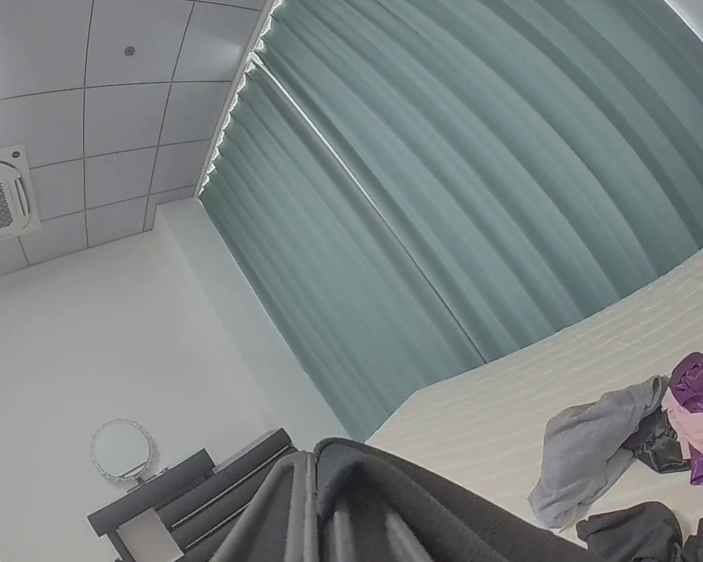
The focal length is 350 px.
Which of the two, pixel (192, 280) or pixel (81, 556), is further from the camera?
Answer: pixel (192, 280)
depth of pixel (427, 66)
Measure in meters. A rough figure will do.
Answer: about 1.6 m
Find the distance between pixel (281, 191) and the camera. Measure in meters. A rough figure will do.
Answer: about 2.5 m
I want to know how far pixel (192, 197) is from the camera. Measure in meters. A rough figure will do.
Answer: about 3.3 m
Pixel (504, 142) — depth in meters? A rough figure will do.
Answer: about 1.5 m
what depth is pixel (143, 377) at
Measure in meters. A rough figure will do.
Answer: about 2.6 m
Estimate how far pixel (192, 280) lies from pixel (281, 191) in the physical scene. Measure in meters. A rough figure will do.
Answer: about 1.2 m
